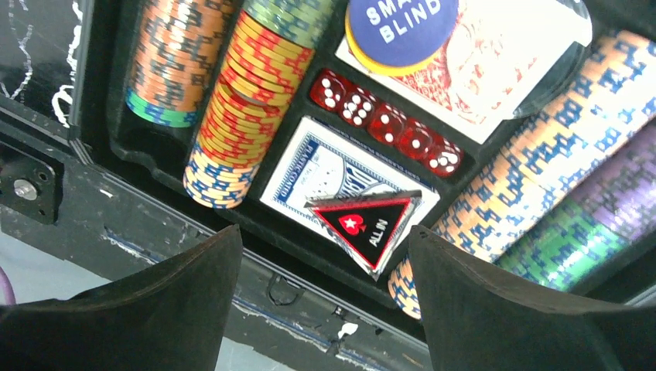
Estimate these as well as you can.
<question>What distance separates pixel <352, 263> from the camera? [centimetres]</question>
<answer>22.5 cm</answer>
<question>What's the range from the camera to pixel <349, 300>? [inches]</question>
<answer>8.5 in</answer>
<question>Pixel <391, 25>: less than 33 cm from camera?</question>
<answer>Yes</answer>
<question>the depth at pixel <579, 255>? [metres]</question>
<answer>0.174 m</answer>
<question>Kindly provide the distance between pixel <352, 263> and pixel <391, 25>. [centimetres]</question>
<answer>14.5 cm</answer>
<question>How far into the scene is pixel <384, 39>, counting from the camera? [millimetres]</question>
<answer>155 mm</answer>
